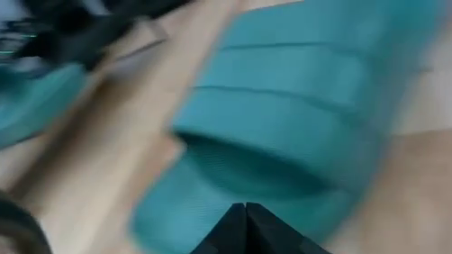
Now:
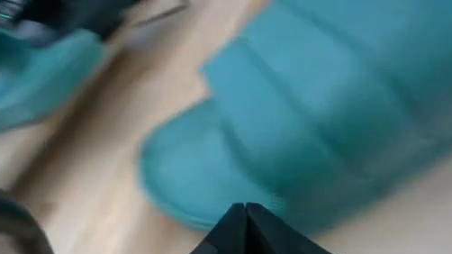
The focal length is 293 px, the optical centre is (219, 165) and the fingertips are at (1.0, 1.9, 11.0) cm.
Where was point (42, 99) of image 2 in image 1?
[37, 119]
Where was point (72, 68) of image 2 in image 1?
[62, 93]
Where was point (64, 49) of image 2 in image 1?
[55, 78]
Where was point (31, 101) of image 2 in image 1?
[28, 120]
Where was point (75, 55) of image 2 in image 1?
[63, 83]
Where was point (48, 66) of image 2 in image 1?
[41, 92]
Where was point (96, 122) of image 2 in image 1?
[88, 138]
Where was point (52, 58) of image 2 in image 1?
[45, 86]
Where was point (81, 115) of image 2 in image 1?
[75, 134]
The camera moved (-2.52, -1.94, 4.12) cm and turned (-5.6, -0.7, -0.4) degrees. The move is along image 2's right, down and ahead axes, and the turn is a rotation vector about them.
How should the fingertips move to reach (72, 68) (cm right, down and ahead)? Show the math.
Match in image 1: (62, 93)
Lens distortion: small
With the camera's turn undone = (62, 93) rotated by (5.6, 0.7, 0.4) degrees = (63, 61)
Disparity in x = 63 - 72 = -9 px, too small to triangulate
Depth by eye ≈ 26.8 cm
Right of the camera ≈ -13.6 cm
Down from the camera ≈ -8.9 cm
From the fingertips = (right, down, depth) - fingertips = (-13.6, -8.9, 26.8) - (1.0, 1.9, 11.0) = (-14.6, -10.8, 15.8) cm
Between the fingers? no
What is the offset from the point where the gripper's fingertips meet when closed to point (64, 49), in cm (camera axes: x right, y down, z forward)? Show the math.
Match in image 1: (55, 78)
Lens distortion: small
With the camera's turn undone = (55, 78) rotated by (5.6, 0.7, 0.4) degrees = (55, 45)
Disparity in x = 55 - 64 = -9 px, too small to triangulate
Depth by eye ≈ 27.3 cm
Right of the camera ≈ -14.7 cm
Down from the camera ≈ -11.0 cm
From the fingertips = (right, down, depth) - fingertips = (-14.7, -11.0, 27.3) - (1.0, 1.9, 11.0) = (-15.7, -12.9, 16.3) cm
Between the fingers? no
